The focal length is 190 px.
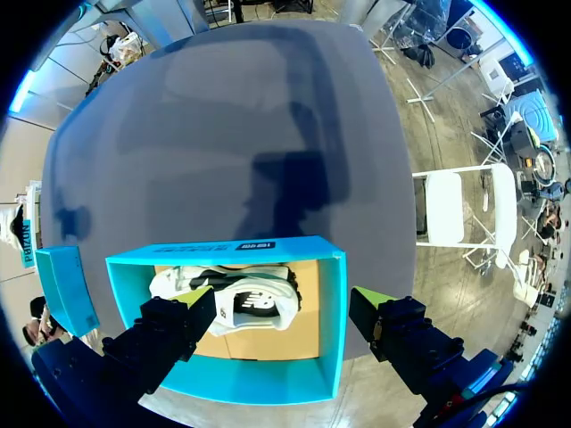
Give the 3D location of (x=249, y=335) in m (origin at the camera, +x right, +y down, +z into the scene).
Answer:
(-0.075, 0.255, 0.349)

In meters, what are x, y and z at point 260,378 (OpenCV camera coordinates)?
(-0.049, 0.341, 0.291)

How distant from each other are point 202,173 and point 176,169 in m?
0.065

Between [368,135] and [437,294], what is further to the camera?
[437,294]

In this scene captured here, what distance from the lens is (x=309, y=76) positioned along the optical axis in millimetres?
339

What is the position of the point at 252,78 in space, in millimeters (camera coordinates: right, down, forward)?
(-70, -318, 336)

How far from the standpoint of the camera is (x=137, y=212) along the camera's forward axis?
1.119 feet

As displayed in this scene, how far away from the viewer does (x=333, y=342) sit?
0.242 m

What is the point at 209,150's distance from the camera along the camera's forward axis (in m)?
0.340

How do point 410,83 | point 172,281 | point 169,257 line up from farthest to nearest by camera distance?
point 410,83 → point 172,281 → point 169,257

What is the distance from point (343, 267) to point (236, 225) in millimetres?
214

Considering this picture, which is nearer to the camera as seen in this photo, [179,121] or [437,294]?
[179,121]

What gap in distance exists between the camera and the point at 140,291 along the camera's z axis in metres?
0.278

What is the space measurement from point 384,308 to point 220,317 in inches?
9.51

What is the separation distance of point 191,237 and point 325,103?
1.289 feet

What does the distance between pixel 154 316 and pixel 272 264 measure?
28.7 centimetres

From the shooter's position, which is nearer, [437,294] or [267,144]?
[267,144]

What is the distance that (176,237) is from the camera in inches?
13.55

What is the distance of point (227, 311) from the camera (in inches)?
9.32

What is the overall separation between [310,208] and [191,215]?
23.3cm

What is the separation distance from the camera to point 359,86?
0.342 meters

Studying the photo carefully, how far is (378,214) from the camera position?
0.351 m

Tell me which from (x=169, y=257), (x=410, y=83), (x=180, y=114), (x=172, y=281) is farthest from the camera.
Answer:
(x=410, y=83)
